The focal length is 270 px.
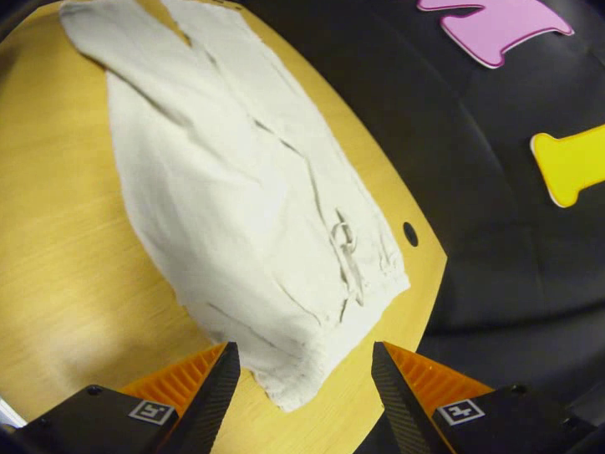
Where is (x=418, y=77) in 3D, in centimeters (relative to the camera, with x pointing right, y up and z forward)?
(21.5, 31.9, 39.3)

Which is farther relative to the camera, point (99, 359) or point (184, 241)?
point (184, 241)

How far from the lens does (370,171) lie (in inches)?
18.18

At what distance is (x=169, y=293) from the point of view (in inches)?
6.30

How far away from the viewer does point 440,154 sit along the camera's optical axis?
0.454m

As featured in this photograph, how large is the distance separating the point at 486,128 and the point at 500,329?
473 mm

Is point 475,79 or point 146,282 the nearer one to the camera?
point 146,282

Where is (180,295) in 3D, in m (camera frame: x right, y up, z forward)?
(-0.084, -0.053, 0.165)

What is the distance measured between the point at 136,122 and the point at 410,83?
464 millimetres

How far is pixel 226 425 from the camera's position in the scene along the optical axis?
5.15 inches

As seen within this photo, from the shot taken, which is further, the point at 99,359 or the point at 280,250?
the point at 280,250

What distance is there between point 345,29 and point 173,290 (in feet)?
1.994

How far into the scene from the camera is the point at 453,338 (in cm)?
48.9

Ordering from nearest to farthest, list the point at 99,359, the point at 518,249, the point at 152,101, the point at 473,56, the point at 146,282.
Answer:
1. the point at 99,359
2. the point at 146,282
3. the point at 152,101
4. the point at 473,56
5. the point at 518,249

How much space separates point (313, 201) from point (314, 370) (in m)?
0.208

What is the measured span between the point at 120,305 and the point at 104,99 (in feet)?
0.684

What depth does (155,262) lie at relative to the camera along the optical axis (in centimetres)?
16.3

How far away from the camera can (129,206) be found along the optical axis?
165mm

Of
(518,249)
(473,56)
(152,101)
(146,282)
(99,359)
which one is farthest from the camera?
(518,249)

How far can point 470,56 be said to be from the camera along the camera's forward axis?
0.985 feet

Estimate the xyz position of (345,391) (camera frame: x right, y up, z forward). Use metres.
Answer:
(0.040, -0.176, 0.206)

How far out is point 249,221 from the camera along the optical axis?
0.228 metres

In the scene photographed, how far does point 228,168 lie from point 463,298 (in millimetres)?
582
